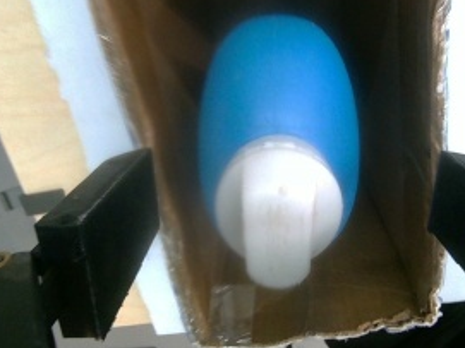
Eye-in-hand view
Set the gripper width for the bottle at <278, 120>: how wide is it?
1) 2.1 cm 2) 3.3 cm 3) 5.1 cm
3
